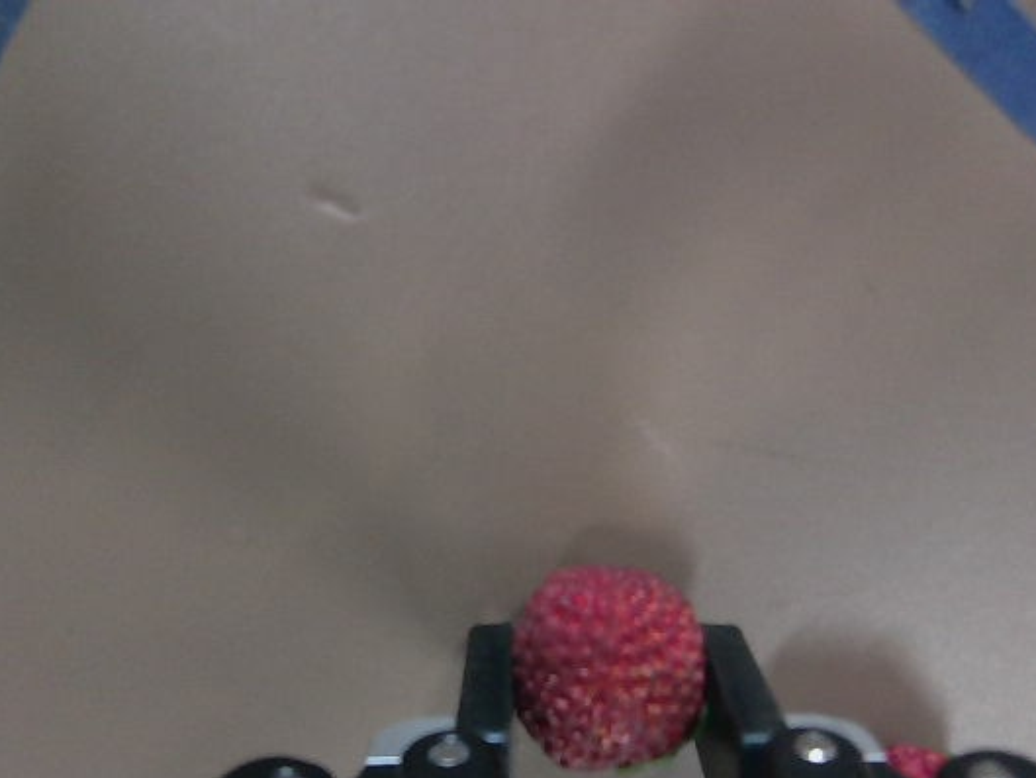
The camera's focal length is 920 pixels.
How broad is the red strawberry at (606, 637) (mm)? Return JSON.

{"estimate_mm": 29}

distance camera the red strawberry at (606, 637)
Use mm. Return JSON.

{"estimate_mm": 133}

